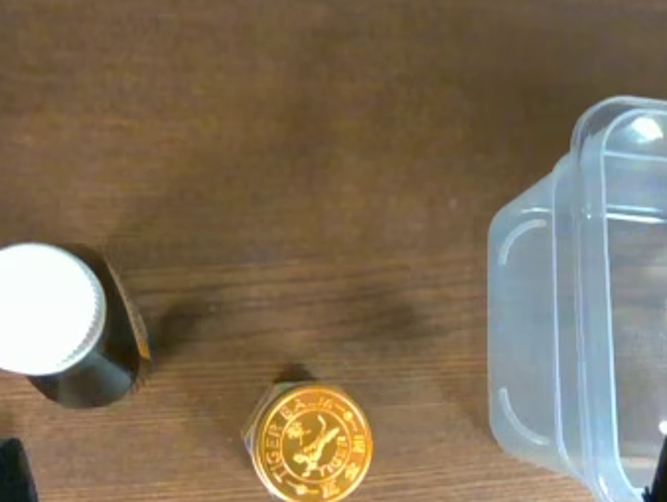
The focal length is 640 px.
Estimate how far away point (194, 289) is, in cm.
26.4
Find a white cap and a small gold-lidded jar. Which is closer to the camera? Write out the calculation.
White cap: at (34, 299), depth ≈ 14.7 cm
Small gold-lidded jar: at (304, 437), depth ≈ 21.0 cm
Comparison: 14.7 < 21.0
Answer: white cap
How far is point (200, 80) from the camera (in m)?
0.284
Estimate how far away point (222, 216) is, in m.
0.273
